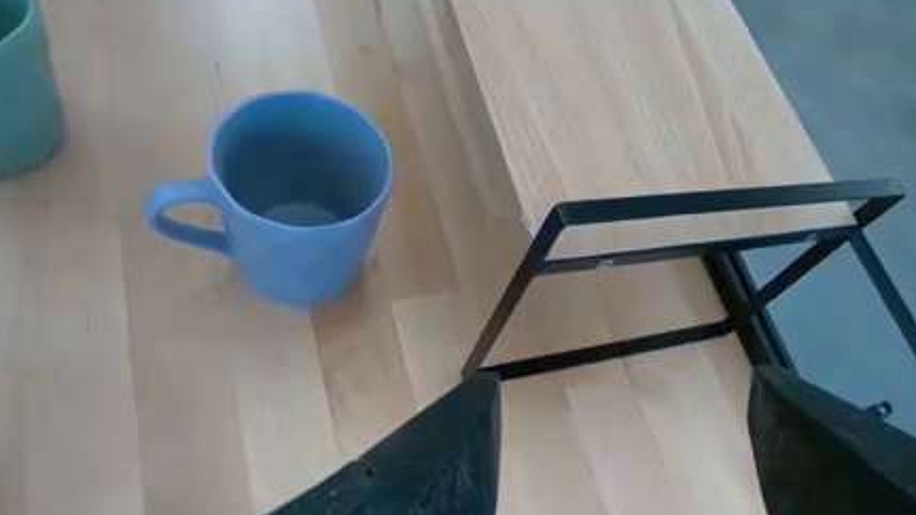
[request] Is the handle on the left or right of the gripper as seen in the photo?
[reply] left
[request] In the approach direction, what's the distance between the fingertips and the handle in inches?
[reply] 8.9 inches
